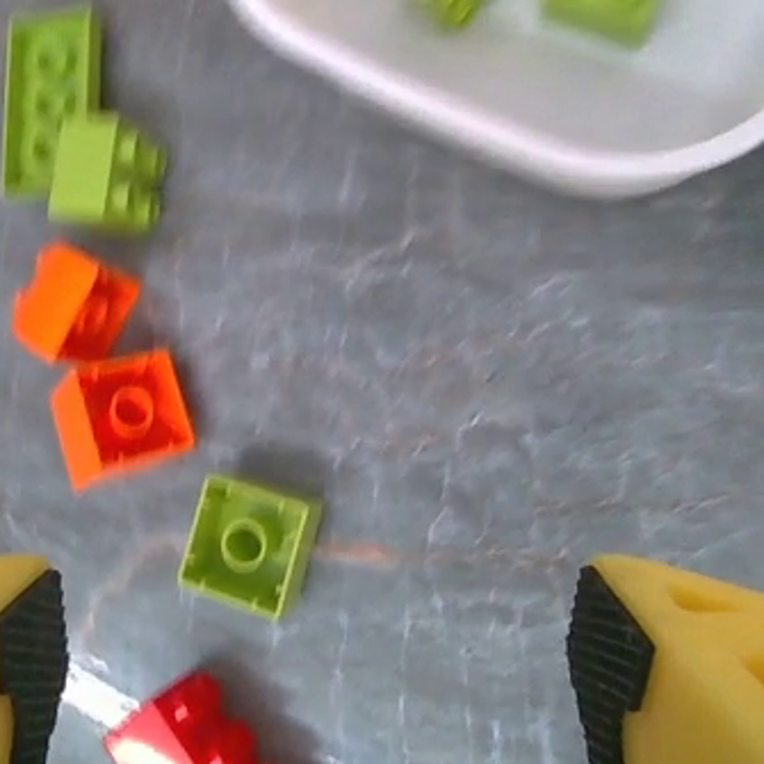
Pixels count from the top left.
Input: If the loose orange bricks at (x=122, y=413) were moved to the opposite side of the gripper, would it then be to the left of the gripper from the camera's view?
[A] no
[B] yes
Output: A
Input: With pixel x growing to the right, is the x of the loose orange bricks at (x=122, y=413) minus the x of the small lime brick at (x=249, y=543) positive or negative?
[A] negative
[B] positive
Output: A
Input: Which vertical edge of the frame is the closest one to the small lime brick at (x=249, y=543), right or left?
[A] left
[B] right
Output: A
Input: If the image were displayed upside down on a monitor, which of the loose red brick at (x=194, y=749) or the loose orange bricks at (x=122, y=413) would a viewer see further up the screen?
[A] the loose red brick
[B] the loose orange bricks
Output: A
